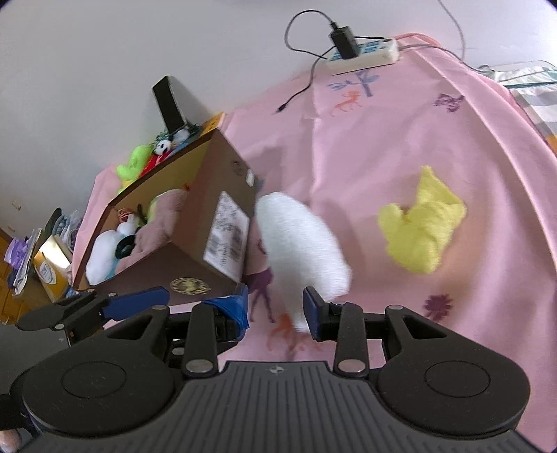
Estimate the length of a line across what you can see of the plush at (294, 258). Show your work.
Actual size ≈ 6.6 cm
Edge pixels: (272, 270), (336, 239)
Size in the image = √((336 - 272)² + (270 - 239)²) = 71 px
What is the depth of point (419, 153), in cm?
27.2
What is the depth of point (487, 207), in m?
0.190
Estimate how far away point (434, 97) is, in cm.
30.8
